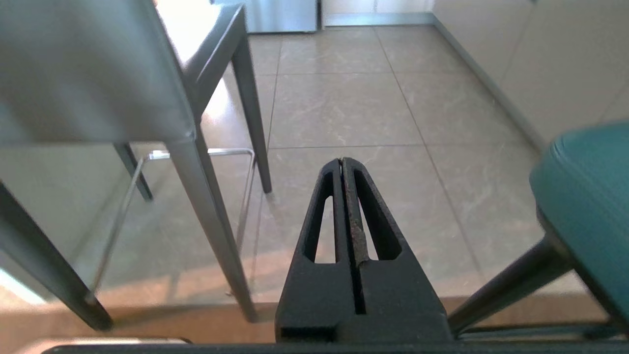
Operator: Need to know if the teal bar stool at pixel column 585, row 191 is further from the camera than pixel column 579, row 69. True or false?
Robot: false
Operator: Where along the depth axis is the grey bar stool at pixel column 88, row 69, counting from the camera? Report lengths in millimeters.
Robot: ~314 millimeters
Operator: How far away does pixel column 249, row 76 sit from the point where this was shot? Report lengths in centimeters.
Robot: ~74.0 centimeters
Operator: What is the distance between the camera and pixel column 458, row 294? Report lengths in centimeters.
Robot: ~79.5 centimeters
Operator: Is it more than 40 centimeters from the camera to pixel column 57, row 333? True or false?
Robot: true
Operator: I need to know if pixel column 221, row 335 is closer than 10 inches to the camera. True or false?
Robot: false
